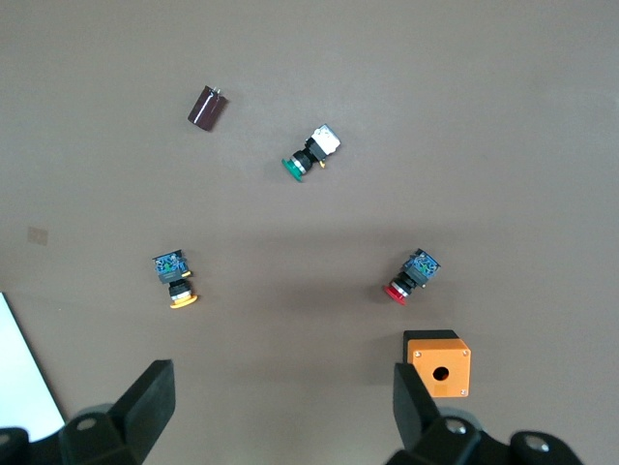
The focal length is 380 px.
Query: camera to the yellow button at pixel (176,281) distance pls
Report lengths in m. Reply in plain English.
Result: Roughly 0.534 meters from the viewpoint.
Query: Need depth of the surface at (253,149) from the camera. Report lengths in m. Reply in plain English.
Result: It's roughly 0.520 meters from the lens.
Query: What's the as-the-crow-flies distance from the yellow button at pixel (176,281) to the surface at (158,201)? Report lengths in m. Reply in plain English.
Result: They're about 0.118 meters apart.
